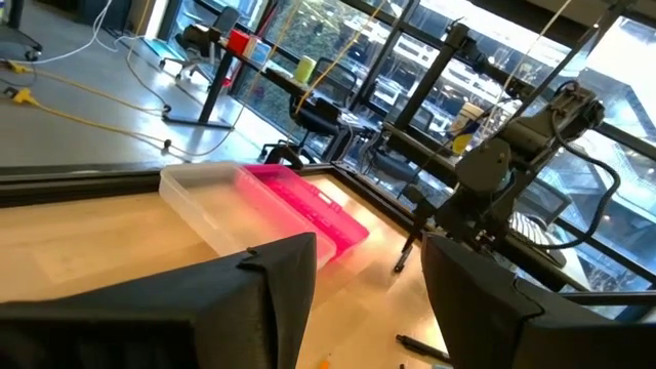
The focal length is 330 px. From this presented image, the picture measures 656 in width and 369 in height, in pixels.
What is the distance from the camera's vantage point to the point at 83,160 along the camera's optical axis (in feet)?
5.452

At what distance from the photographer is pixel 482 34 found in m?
2.695

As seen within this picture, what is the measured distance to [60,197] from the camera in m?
0.323

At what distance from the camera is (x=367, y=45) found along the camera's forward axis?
3.141 meters

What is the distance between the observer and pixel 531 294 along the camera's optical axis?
2.52 inches

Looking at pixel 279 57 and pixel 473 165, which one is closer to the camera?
pixel 473 165

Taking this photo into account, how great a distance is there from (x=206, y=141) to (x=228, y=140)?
21.7 cm

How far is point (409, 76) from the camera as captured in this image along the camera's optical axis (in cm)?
307.9

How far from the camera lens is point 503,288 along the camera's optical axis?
0.219ft

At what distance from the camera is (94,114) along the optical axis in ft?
6.747

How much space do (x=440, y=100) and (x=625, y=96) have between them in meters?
1.321

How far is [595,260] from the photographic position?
2.713 m

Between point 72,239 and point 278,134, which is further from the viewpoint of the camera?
point 278,134

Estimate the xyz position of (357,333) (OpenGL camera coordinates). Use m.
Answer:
(0.030, -0.167, -0.378)

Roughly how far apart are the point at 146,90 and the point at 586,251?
389.4 cm

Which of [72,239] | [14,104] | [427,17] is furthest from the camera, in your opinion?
[427,17]

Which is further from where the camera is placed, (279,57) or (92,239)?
(279,57)

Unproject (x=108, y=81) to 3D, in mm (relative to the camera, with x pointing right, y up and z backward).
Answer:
(-1710, 814, -2521)

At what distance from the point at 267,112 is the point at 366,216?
2908 mm

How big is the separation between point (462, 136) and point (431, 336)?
99.4 cm

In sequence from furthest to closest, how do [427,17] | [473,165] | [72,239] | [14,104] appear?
1. [427,17]
2. [14,104]
3. [473,165]
4. [72,239]

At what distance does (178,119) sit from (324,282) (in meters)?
2.487

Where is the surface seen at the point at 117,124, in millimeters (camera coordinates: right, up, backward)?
(-1359, 401, -2092)
